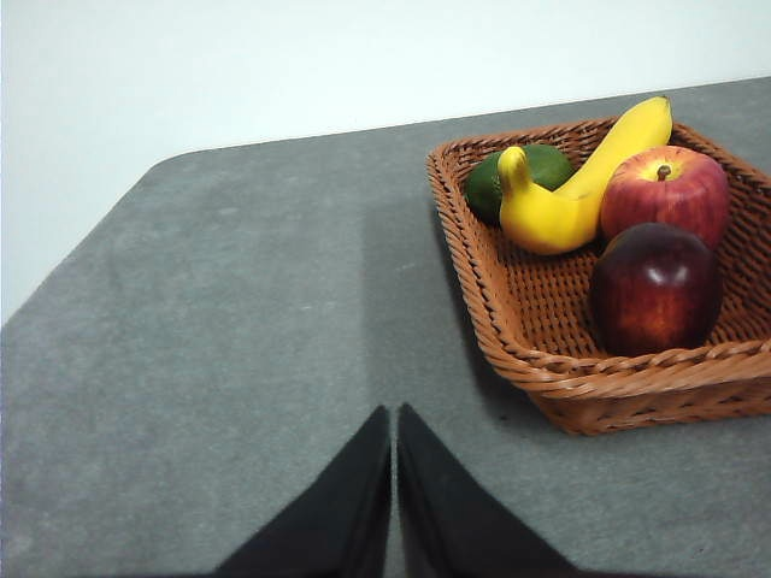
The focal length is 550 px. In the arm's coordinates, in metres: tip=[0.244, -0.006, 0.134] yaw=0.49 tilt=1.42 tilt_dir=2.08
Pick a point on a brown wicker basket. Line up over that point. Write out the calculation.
Brown wicker basket: pixel (530, 332)
Going straight down, the gripper lands: below the picture
Offset right in the picture ≈ 0.064 m
Offset up in the picture ≈ 0.167 m
Picture right, in the arm's axes = (cos(yaw), sin(yaw)) = (cos(0.49), sin(0.49)) = (0.882, 0.471)
Picture up, in the arm's axes = (-sin(yaw), cos(yaw)) = (-0.471, 0.882)
Move = offset right · picture right + offset up · picture up = 0.064 · (0.882, 0.471) + 0.167 · (-0.471, 0.882) = (-0.022, 0.177) m
Goal = tip + move = (0.244, -0.006) + (-0.022, 0.177) = (0.222, 0.171) m
Length of the move = √((-0.022)² + 0.177²) = 0.178 m
Lined up before the move (within 0.02 m)? 0.178 ≥ 0.02, so no
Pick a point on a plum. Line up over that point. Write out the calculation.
Plum: pixel (654, 289)
Going straight down, the gripper lands: below the picture
Offset right in the picture ≈ 0.111 m
Offset up in the picture ≈ 0.125 m
Picture right, in the arm's axes = (cos(yaw), sin(yaw)) = (cos(0.49), sin(0.49)) = (0.882, 0.471)
Picture up, in the arm's axes = (-sin(yaw), cos(yaw)) = (-0.471, 0.882)
Move = offset right · picture right + offset up · picture up = 0.111 · (0.882, 0.471) + 0.125 · (-0.471, 0.882) = (0.039, 0.163) m
Goal = tip + move = (0.244, -0.006) + (0.039, 0.163) = (0.283, 0.157) m
Length of the move = √(0.039² + 0.163²) = 0.168 m
Lined up before the move (within 0.02 m)? 0.168 ≥ 0.02, so no
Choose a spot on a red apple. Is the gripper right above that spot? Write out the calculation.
Red apple: pixel (664, 186)
Going straight down, the gripper lands: below the picture
Offset right in the picture ≈ 0.145 m
Offset up in the picture ≈ 0.202 m
Picture right, in the arm's axes = (cos(yaw), sin(yaw)) = (cos(0.49), sin(0.49)) = (0.882, 0.471)
Picture up, in the arm's axes = (-sin(yaw), cos(yaw)) = (-0.471, 0.882)
Move = offset right · picture right + offset up · picture up = 0.145 · (0.882, 0.471) + 0.202 · (-0.471, 0.882) = (0.033, 0.246) m
Goal = tip + move = (0.244, -0.006) + (0.033, 0.246) = (0.277, 0.240) m
Length of the move = √(0.033² + 0.246²) = 0.248 m
Lined up (within 0.02 m)? 0.248 ≥ 0.02, so no
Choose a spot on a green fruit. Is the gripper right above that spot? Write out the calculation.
Green fruit: pixel (551, 166)
Going straight down, the gripper lands: below the picture
Offset right in the picture ≈ 0.106 m
Offset up in the picture ≈ 0.292 m
Picture right, in the arm's axes = (cos(yaw), sin(yaw)) = (cos(0.49), sin(0.49)) = (0.882, 0.471)
Picture up, in the arm's axes = (-sin(yaw), cos(yaw)) = (-0.471, 0.882)
Move = offset right · picture right + offset up · picture up = 0.106 · (0.882, 0.471) + 0.292 · (-0.471, 0.882) = (-0.044, 0.307) m
Goal = tip + move = (0.244, -0.006) + (-0.044, 0.307) = (0.200, 0.301) m
Length of the move = √((-0.044)² + 0.307²) = 0.310 m
Lined up (within 0.02 m)? 0.310 ≥ 0.02, so no
